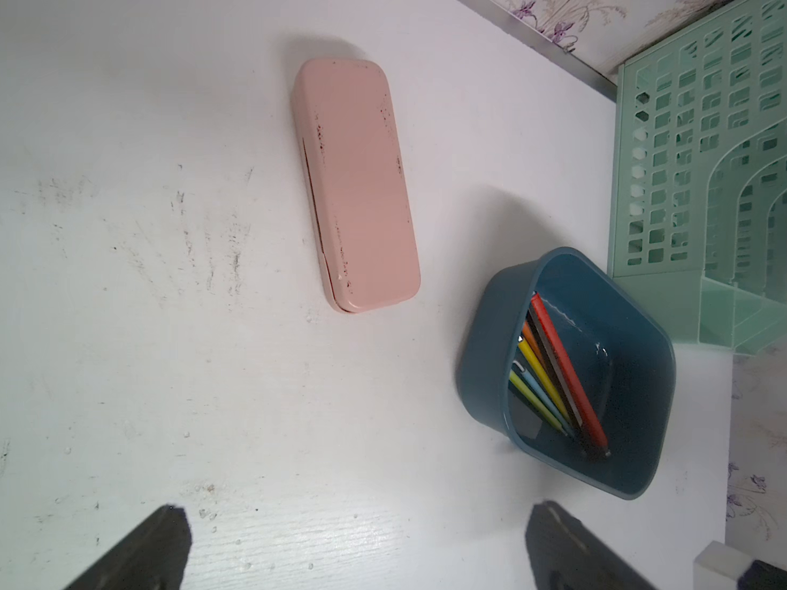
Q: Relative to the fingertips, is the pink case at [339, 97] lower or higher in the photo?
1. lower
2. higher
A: 2
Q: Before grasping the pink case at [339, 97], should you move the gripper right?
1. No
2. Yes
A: 1
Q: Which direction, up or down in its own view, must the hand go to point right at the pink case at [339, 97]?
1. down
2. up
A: 2
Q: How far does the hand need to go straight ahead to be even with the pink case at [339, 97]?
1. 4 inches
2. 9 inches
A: 2
